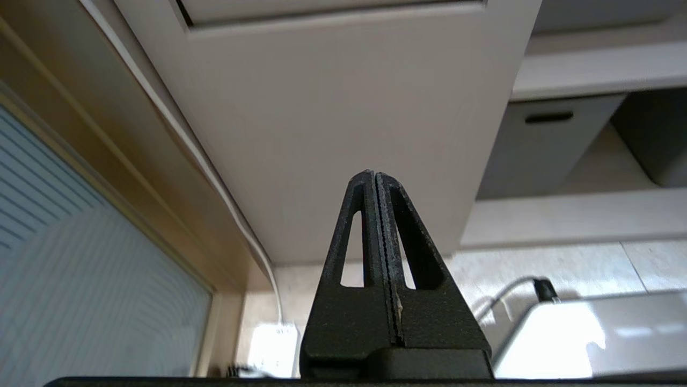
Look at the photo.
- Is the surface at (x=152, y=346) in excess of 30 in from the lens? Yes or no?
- no
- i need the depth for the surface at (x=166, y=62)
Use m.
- Looks like 0.374 m.
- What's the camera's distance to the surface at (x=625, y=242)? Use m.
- Close to 0.743 m.
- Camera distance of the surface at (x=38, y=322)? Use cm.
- Its depth is about 33.7 cm.
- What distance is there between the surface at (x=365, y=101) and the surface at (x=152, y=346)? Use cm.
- Estimated: 45.7 cm.
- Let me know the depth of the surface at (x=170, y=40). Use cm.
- Somewhere near 35.5 cm.
